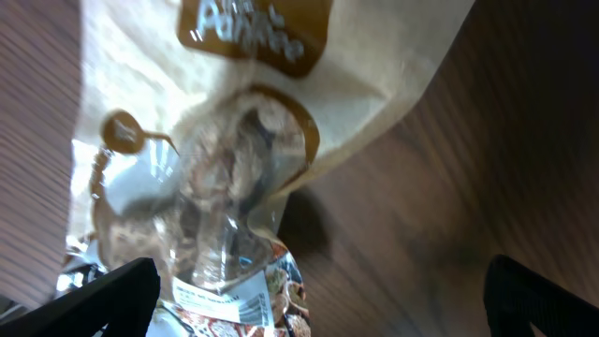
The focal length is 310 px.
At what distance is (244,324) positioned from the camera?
0.17m

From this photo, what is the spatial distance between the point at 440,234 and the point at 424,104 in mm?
87

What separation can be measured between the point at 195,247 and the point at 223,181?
33 mm

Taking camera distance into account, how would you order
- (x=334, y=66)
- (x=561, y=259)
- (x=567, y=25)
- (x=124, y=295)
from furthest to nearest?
(x=561, y=259), (x=567, y=25), (x=334, y=66), (x=124, y=295)

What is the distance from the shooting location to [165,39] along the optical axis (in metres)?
0.14

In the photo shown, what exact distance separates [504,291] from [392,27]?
91 millimetres

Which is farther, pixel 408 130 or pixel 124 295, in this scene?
pixel 408 130

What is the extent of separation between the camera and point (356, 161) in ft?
0.57

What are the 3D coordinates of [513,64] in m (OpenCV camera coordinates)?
(0.109, -0.054, 0.155)

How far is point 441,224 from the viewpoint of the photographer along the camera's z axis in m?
0.19

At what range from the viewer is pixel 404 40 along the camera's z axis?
10.8 centimetres

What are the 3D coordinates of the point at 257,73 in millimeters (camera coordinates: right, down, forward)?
(-18, -40, 127)

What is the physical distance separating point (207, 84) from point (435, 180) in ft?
0.45

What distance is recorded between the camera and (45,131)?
0.524 ft

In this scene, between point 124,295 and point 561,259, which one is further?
point 561,259

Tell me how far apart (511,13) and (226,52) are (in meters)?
0.14

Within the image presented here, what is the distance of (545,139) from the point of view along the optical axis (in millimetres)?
173

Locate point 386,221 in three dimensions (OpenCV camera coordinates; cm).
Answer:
(5.3, 3.3, 19.1)

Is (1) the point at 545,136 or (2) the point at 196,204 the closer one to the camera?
(2) the point at 196,204

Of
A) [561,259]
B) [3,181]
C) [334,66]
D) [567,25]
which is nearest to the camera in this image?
[334,66]

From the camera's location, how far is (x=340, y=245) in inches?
7.73

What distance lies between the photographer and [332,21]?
0.384 ft

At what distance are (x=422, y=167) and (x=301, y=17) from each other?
0.11 meters
